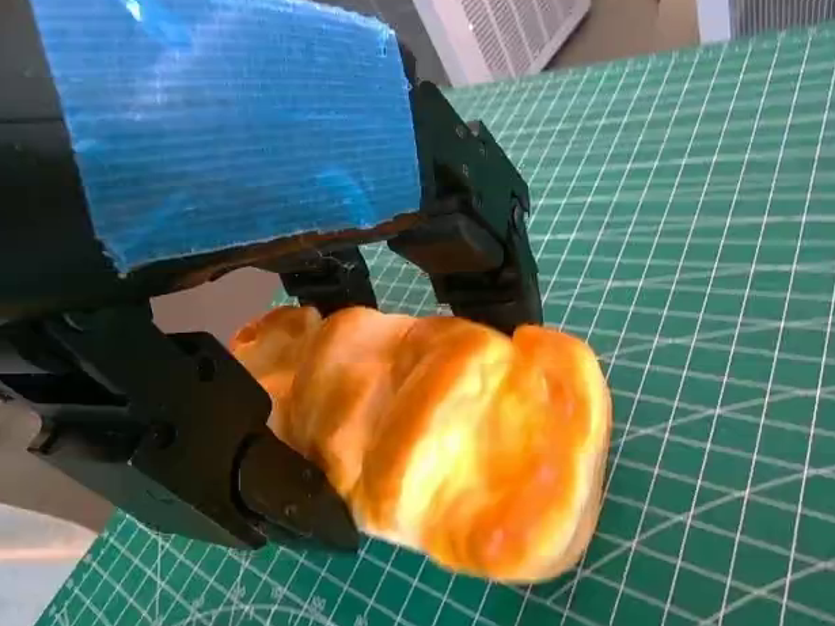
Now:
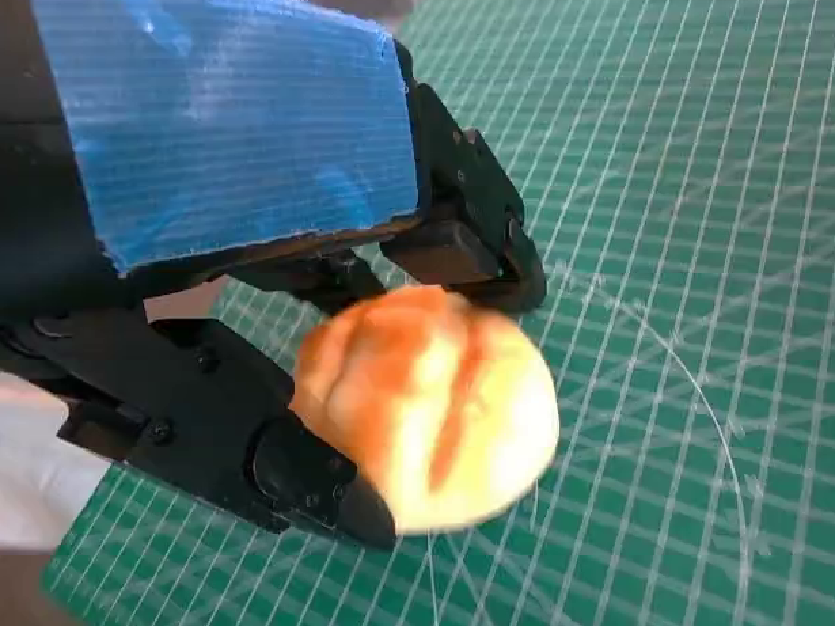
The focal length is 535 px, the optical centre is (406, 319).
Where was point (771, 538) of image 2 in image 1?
out of view
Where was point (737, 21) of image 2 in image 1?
[697, 251]
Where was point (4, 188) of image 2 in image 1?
on the gripper
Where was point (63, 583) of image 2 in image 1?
out of view
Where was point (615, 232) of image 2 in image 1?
[488, 620]
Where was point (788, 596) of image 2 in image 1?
out of view
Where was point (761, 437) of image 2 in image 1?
out of view
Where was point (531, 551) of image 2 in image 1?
out of view
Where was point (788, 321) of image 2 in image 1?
out of view
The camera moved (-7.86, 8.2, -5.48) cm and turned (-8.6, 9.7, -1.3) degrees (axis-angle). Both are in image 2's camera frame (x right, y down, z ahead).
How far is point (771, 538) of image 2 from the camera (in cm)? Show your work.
Same point in image 1: out of view, so can't triangulate
Estimated depth ≈ 13.0 cm
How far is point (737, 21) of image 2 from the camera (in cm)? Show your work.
Same point in image 1: (697, 251)
Lens distortion: small
Without the rotation = (697, 251) rotated by (8.6, -9.7, 1.3) degrees = (597, 181)
Disparity in y = 181 − 21 = 160 px
Pixels from centre = 181 − 319 = -138 px
Depth = (focal length × move down − pixels from centre × move ahead) ÷ disparity = (535 × 8.2 − (-138) × (-5.48)) ÷ 160 = (4387 − 756.24) ÷ 160 = 3630.76 ÷ 160 = 22.7 cm
